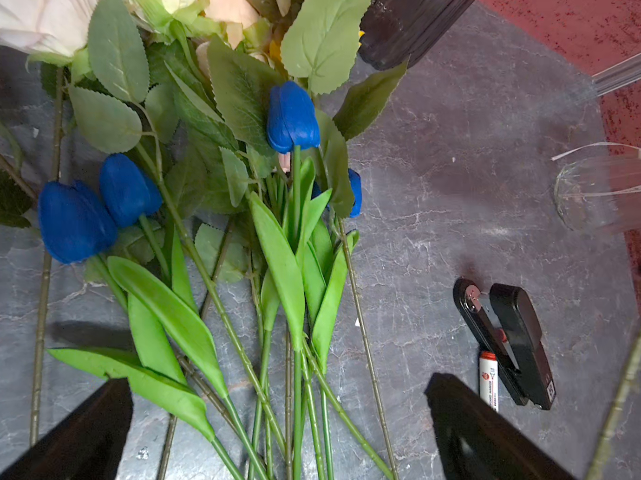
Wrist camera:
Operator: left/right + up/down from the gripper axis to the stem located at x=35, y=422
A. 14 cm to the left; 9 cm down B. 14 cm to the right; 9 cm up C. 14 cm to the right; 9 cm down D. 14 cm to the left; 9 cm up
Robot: A.
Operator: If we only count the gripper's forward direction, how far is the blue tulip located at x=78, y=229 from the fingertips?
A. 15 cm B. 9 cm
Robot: B.
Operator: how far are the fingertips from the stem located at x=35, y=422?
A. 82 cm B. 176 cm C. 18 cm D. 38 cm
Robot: C.
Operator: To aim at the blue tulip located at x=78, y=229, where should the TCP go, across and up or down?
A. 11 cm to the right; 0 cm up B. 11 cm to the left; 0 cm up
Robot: B.
